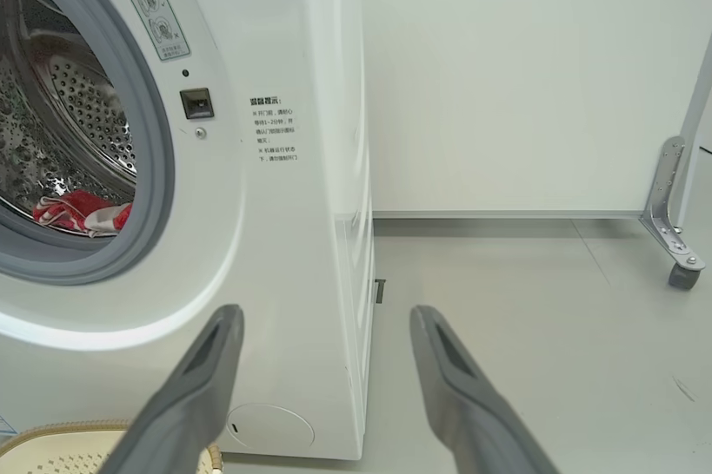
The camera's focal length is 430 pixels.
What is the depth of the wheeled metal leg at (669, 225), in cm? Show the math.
True size ~ 23.7 cm
Edge pixels: (659, 160), (679, 287)
Apparent size = sqrt((679 - 659)**2 + (287 - 160)**2) = 129 px
Depth = focal length * true size / apparent size = 430 * 23.7 / 129 = 79.0 cm
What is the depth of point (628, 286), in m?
0.762
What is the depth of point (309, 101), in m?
0.275
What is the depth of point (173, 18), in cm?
27.3
